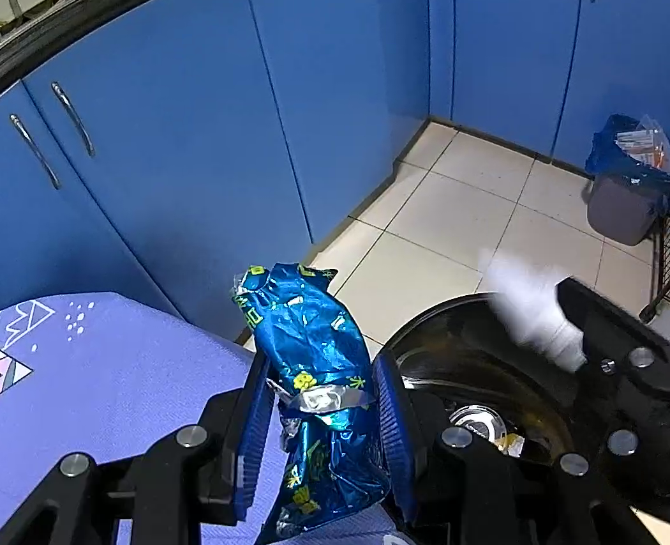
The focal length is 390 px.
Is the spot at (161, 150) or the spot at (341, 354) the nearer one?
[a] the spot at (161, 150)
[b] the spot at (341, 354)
[b]
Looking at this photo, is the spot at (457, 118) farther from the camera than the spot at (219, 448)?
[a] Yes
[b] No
[a]
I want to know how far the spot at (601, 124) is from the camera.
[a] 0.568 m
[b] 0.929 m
[b]
